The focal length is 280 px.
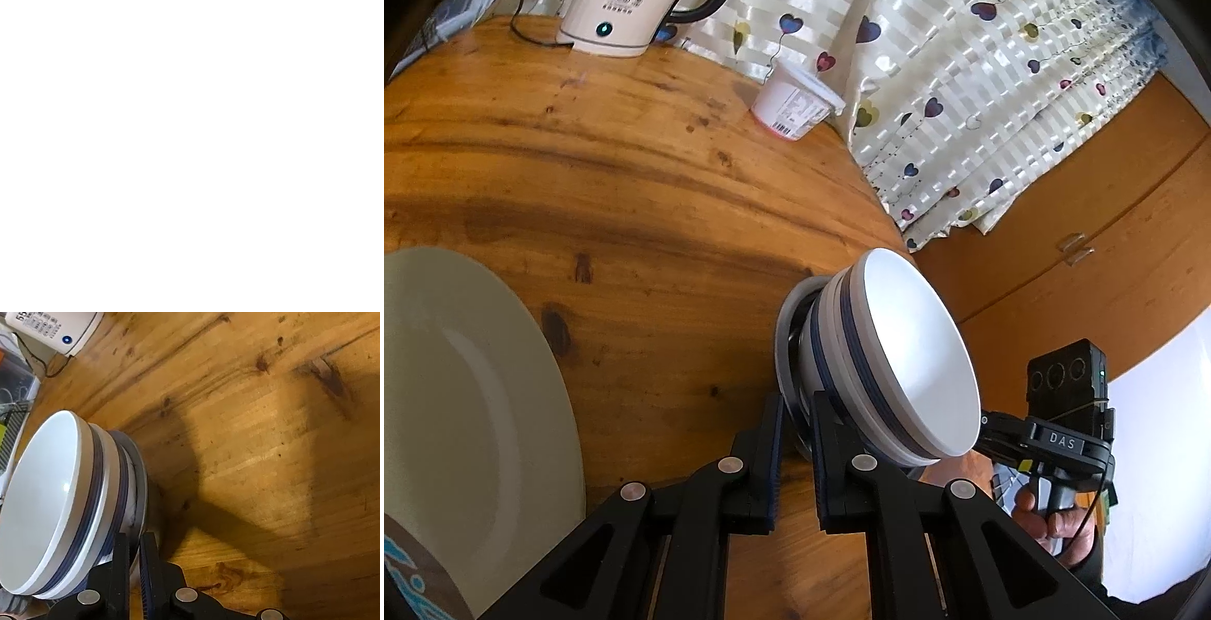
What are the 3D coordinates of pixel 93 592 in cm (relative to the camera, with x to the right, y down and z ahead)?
(-2.8, 3.9, 7.5)

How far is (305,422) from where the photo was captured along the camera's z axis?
5.53 inches

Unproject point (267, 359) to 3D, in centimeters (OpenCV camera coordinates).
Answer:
(5.5, -7.0, 17.2)

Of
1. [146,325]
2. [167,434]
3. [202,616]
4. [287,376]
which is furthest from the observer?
[146,325]

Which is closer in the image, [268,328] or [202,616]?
[202,616]

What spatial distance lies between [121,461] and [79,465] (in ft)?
0.08

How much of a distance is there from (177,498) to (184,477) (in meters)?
0.01

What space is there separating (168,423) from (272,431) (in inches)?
3.63

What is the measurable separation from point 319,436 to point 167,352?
0.597 feet

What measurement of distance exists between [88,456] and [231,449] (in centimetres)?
8.8

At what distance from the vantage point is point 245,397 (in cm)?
17.5

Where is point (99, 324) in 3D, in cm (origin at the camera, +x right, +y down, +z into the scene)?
(-16.7, -28.7, 48.2)

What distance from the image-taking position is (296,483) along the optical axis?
0.437 feet

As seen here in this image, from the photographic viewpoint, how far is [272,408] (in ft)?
0.52

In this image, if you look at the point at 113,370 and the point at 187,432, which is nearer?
the point at 187,432

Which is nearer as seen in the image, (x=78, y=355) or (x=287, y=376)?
(x=287, y=376)

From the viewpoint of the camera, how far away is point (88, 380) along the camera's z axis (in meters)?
0.39

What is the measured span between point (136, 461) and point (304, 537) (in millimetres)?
92

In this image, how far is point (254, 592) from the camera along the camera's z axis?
12.5 centimetres

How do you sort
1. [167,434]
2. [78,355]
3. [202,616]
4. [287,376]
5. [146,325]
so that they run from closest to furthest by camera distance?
[202,616], [287,376], [167,434], [146,325], [78,355]

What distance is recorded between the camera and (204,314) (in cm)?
24.1

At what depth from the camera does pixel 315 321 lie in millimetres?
153

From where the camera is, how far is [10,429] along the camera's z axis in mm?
649
